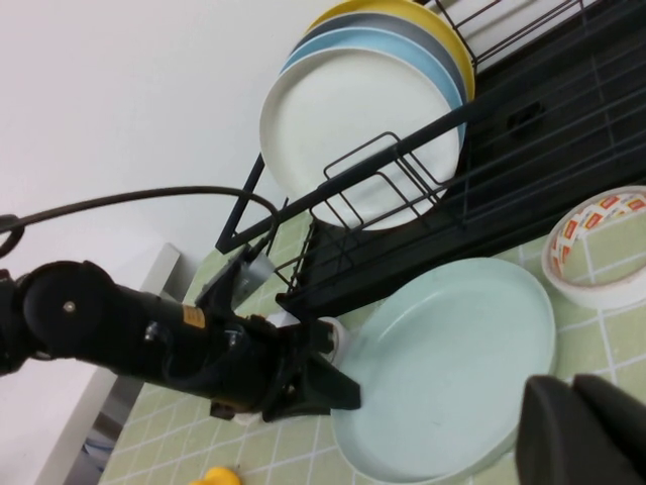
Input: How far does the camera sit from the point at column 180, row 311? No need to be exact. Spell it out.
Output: Forty-one centimetres
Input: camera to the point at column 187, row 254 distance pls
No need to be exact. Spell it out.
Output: One hundred seven centimetres
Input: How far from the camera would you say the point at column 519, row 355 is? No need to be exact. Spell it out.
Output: Forty centimetres
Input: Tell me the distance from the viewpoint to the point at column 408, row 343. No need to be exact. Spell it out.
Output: Forty-seven centimetres
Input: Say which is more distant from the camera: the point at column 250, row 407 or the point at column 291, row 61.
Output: The point at column 291, row 61
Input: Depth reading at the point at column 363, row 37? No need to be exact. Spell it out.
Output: Fifty centimetres
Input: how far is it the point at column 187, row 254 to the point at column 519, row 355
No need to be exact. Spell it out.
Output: Seventy-six centimetres
